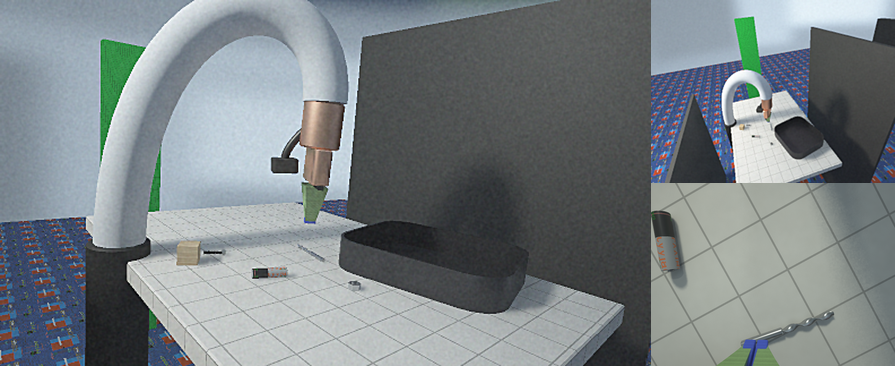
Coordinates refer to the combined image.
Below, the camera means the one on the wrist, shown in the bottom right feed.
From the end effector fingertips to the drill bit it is 2.4 in.
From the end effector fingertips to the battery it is 4.7 in.
